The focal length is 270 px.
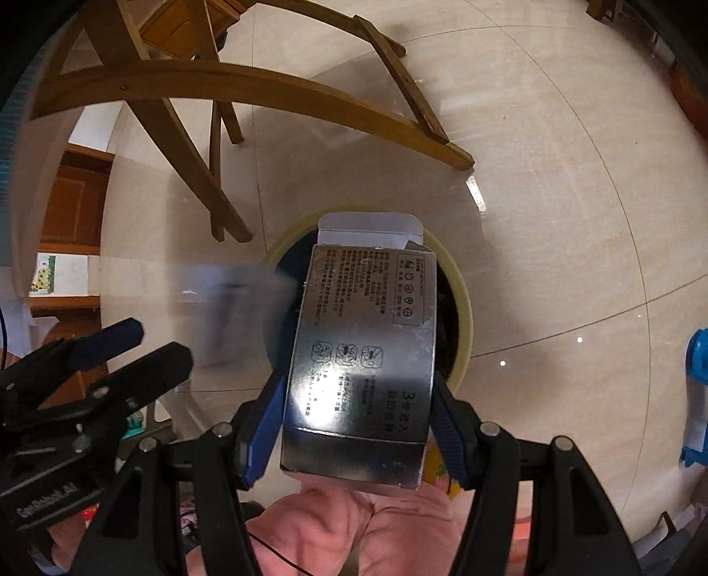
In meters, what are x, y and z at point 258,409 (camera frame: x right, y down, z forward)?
(-0.035, 0.037, 0.087)

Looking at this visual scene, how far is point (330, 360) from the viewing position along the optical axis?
109mm

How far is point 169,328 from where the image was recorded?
75.6 centimetres

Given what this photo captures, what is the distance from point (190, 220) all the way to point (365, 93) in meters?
0.612

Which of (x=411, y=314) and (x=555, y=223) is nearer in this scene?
(x=411, y=314)

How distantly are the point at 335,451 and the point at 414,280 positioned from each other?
80mm

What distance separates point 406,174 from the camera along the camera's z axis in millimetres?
452

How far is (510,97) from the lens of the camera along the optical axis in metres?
0.358

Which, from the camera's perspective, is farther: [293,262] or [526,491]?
[526,491]

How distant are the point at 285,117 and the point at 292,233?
517 mm

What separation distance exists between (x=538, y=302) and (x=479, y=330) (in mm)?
117

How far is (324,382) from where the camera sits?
4.16 inches

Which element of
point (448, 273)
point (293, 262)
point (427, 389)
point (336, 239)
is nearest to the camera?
point (427, 389)

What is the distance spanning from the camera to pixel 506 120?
37.0 cm

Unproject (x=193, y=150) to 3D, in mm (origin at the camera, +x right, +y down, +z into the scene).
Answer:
(-192, -183, 239)

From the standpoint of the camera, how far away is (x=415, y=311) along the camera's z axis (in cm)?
11.4

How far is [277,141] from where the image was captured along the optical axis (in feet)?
1.843
